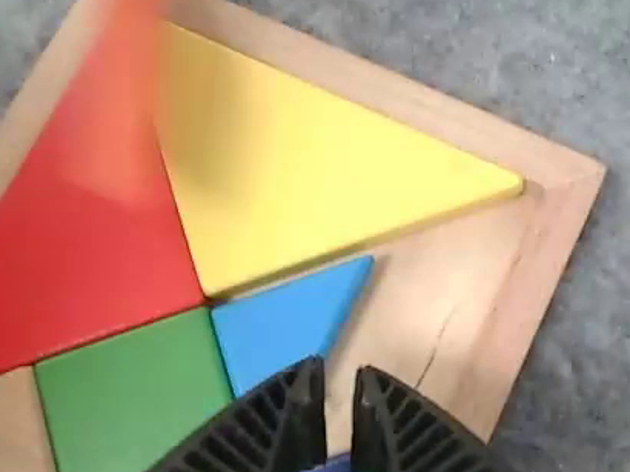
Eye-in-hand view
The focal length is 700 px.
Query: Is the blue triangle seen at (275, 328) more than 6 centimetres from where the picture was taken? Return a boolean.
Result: True
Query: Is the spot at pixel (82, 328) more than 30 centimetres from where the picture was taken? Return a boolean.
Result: False
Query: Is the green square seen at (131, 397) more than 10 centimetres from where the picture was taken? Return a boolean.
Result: True
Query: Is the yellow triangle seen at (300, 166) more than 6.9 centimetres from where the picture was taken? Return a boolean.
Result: True
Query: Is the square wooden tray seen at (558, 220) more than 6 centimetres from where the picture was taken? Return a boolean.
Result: True
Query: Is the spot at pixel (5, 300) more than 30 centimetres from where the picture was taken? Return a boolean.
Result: False
